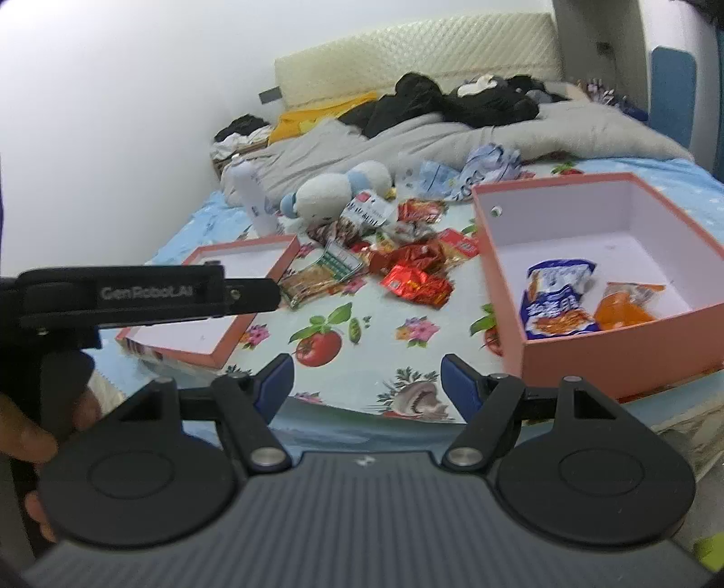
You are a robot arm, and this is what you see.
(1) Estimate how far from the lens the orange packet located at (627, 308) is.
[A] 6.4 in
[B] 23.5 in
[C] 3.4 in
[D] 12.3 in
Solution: [D] 12.3 in
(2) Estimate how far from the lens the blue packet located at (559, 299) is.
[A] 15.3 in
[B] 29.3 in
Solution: [A] 15.3 in
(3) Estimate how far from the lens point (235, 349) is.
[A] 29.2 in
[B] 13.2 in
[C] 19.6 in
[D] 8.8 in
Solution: [C] 19.6 in
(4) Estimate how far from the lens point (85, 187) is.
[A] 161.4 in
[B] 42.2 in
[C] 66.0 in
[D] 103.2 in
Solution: [B] 42.2 in
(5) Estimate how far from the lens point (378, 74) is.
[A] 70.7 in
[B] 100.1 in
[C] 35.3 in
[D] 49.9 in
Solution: [A] 70.7 in
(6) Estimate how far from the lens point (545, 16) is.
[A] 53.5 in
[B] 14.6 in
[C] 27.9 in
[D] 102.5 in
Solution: [A] 53.5 in
